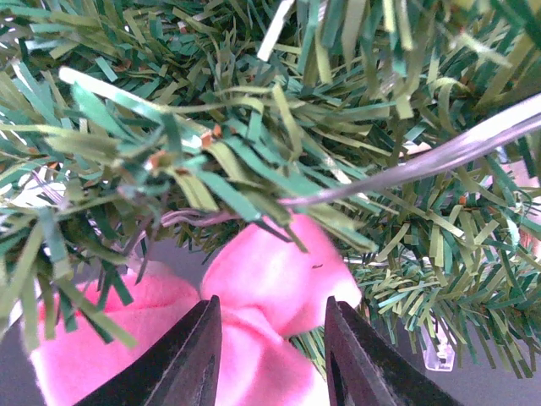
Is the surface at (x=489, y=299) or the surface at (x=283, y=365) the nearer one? The surface at (x=283, y=365).
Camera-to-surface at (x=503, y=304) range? ~11.5 cm.
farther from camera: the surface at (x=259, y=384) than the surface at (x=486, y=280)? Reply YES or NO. NO.
